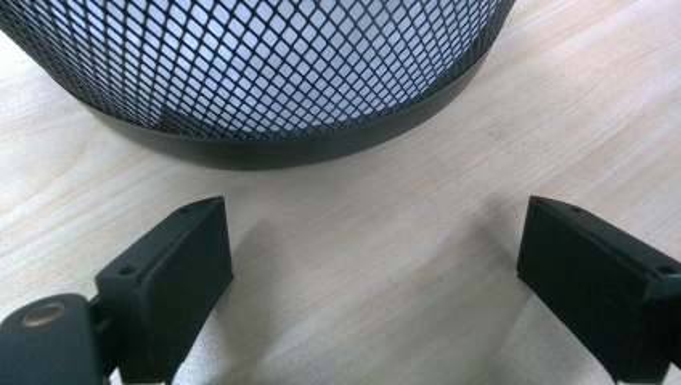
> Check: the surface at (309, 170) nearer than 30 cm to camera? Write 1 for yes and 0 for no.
1
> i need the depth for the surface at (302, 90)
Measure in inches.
4.3 in
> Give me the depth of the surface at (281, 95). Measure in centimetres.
11.2 cm
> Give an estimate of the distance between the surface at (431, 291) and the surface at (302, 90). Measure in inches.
3.3 in
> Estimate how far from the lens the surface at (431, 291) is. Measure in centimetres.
12.6 cm
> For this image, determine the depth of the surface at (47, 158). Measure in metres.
0.149 m
